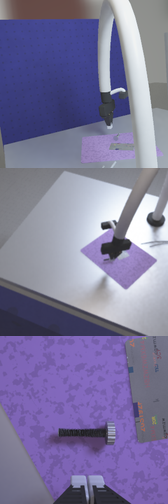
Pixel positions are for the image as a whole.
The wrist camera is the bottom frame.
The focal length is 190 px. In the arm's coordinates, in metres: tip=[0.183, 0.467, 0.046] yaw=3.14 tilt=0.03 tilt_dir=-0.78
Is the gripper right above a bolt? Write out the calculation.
Bolt: pixel (92, 432)
Where the gripper would land: (84, 462)
Error right in the image ~ 0.005 m
Error up in the image ~ 0.029 m
Image right, in the arm's axes = (cos(yaw), sin(yaw)) = (cos(3.14), sin(3.14)) = (-1.000, 0.002)
Image up, in the arm's axes = (-sin(yaw), cos(yaw)) = (-0.002, -1.000)
Move = error right * image right + error up * image up = 0.005 * (-1.000, 0.002) + 0.029 * (-0.002, -1.000) = (-0.005, -0.029) m
Goal = tip + move = (0.183, 0.467) + (-0.005, -0.029) = (0.178, 0.438) m
Length of the move = sqrt((-0.005)**2 + (-0.029)**2) = 0.029 m
Lined up (within 0.02 m)? 0.029 >= 0.02, so no
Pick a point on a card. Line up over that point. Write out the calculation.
Card: pixel (163, 385)
Where the gripper would land: (84, 462)
Error right in the image ~ 0.064 m
Error up in the image ~ 0.067 m
Image right, in the arm's axes = (cos(yaw), sin(yaw)) = (cos(3.14), sin(3.14)) = (-1.000, 0.002)
Image up, in the arm's axes = (-sin(yaw), cos(yaw)) = (-0.002, -1.000)
Move = error right * image right + error up * image up = 0.064 * (-1.000, 0.002) + 0.067 * (-0.002, -1.000) = (-0.064, -0.067) m
Goal = tip + move = (0.183, 0.467) + (-0.064, -0.067) = (0.119, 0.400) m
Length of the move = sqrt((-0.064)**2 + (-0.067)**2) = 0.093 m
Lined up to begin with (within 0.02 m)? 0.093 >= 0.02, so no
